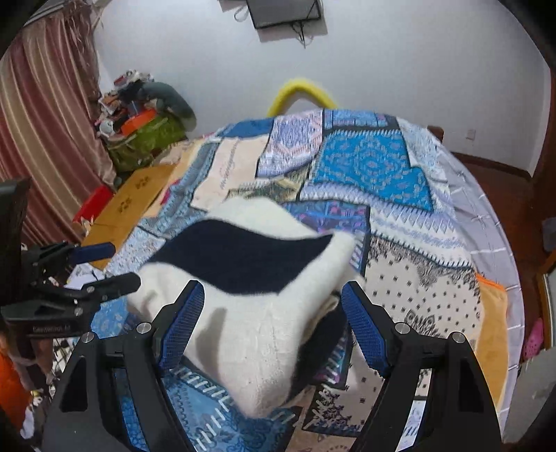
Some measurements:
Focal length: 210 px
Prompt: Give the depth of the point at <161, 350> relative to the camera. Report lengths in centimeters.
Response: 6 centimeters

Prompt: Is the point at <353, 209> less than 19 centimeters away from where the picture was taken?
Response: no

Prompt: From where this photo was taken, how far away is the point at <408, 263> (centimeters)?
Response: 25 centimeters

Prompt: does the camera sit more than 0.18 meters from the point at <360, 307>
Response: no

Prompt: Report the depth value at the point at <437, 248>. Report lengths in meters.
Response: 0.28 meters

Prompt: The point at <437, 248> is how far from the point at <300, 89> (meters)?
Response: 1.27 meters

